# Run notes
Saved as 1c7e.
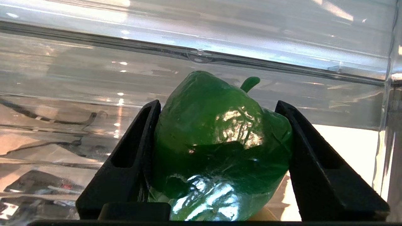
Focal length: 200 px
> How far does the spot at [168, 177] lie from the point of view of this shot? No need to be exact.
Close to 86 millimeters.
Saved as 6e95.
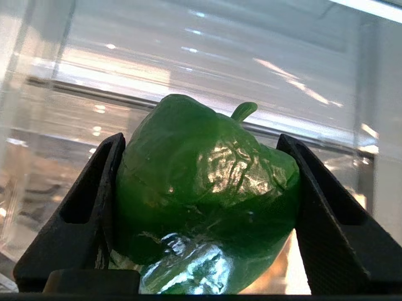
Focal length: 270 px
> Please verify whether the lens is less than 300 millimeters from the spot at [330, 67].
No.
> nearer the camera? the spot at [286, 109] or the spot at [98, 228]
The spot at [98, 228] sits closer.
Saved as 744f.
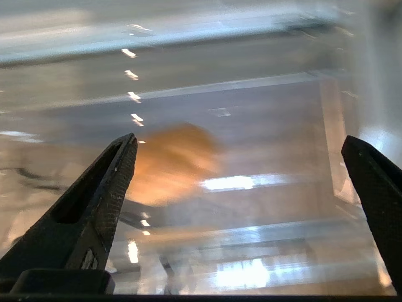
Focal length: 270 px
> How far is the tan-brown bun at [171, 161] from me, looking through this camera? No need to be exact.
Roughly 222 millimeters from the viewpoint.
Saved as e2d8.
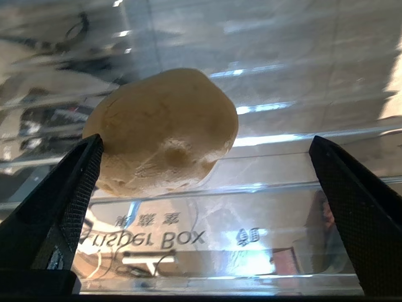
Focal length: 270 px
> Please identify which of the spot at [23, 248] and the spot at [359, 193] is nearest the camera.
Closer: the spot at [23, 248]
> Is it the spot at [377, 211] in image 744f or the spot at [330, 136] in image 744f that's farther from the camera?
The spot at [330, 136] in image 744f is deeper.
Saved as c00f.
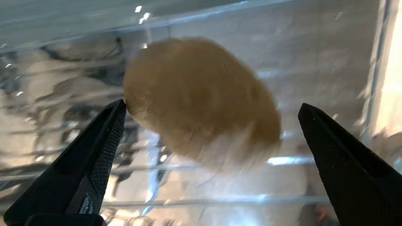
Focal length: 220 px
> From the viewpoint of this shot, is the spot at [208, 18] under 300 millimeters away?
Yes.
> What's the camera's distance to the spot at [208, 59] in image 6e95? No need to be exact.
Roughly 332 millimeters from the viewpoint.
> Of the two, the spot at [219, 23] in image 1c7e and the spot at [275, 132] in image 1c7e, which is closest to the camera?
Should be the spot at [275, 132] in image 1c7e.
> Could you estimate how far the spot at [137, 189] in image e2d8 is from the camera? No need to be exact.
Depth: 137 millimeters.
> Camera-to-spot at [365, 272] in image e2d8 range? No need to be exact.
I'd estimate 86 millimeters.
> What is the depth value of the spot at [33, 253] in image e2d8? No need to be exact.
It's about 61 millimeters away.
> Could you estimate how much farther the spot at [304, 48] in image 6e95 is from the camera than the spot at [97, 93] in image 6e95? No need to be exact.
Around 69 millimeters deeper.
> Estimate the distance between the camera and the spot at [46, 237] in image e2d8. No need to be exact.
The depth is 65 millimeters.
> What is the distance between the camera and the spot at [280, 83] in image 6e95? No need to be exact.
Depth: 349 millimeters.
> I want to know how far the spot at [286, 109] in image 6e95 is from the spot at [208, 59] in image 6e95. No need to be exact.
They're about 115 millimeters apart.
